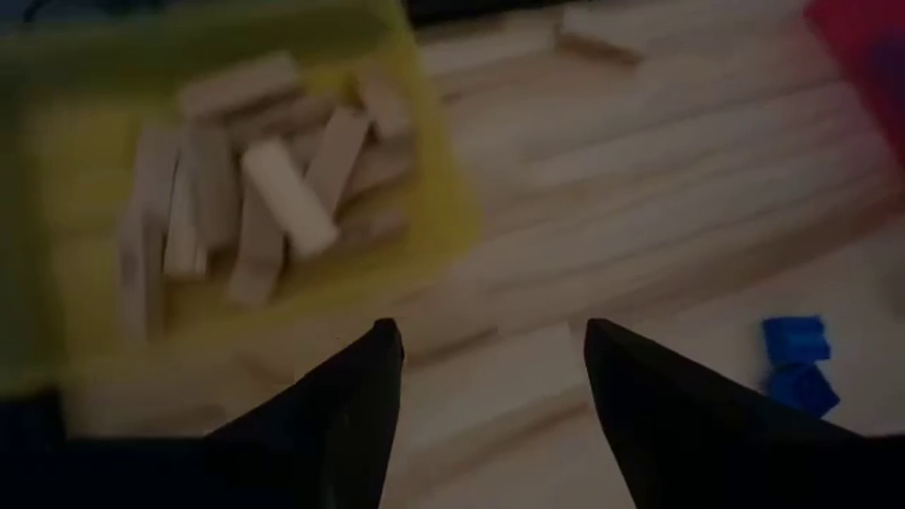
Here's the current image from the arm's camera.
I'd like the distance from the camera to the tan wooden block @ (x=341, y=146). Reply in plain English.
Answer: The tan wooden block @ (x=341, y=146) sits 292 millimetres from the camera.
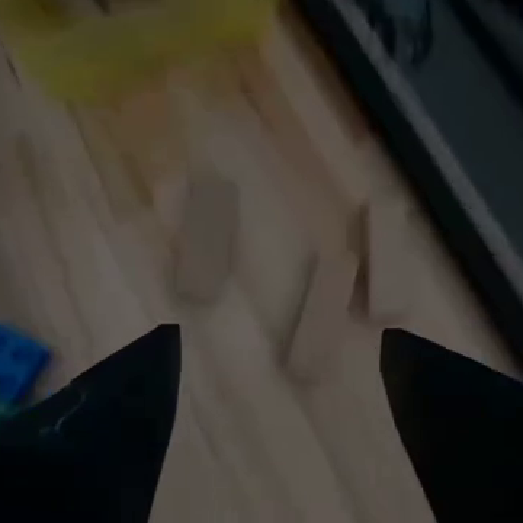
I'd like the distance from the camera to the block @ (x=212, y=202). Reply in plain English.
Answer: The block @ (x=212, y=202) sits 288 millimetres from the camera.
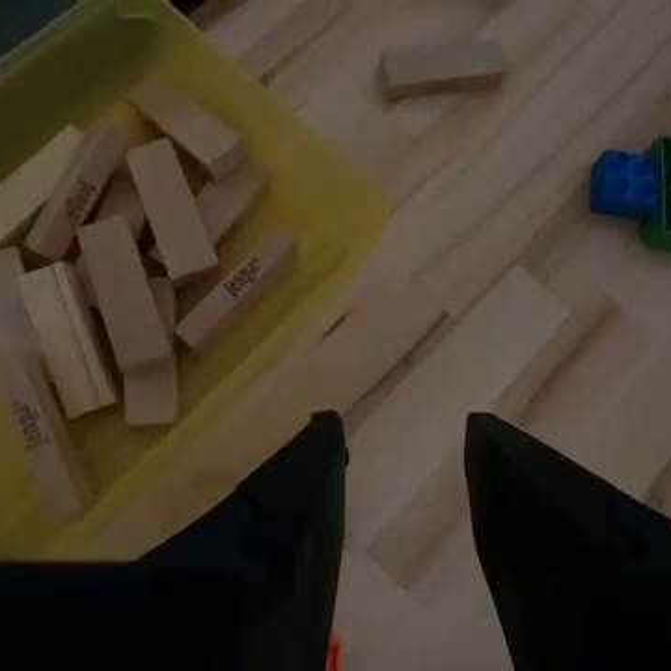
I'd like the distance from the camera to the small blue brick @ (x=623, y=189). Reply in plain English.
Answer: The small blue brick @ (x=623, y=189) sits 347 millimetres from the camera.
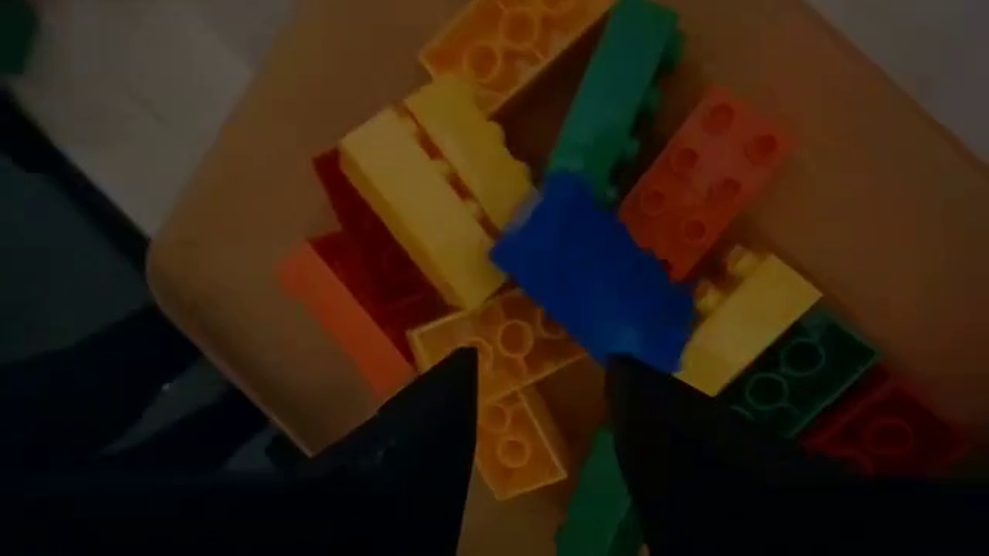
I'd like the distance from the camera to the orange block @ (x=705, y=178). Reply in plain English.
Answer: The orange block @ (x=705, y=178) sits 157 millimetres from the camera.
